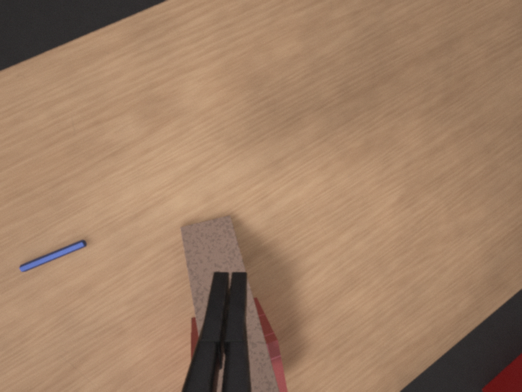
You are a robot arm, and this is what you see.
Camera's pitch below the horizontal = 74 deg
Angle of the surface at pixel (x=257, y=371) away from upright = 52 deg
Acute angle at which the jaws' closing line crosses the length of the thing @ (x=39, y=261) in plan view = 23 deg
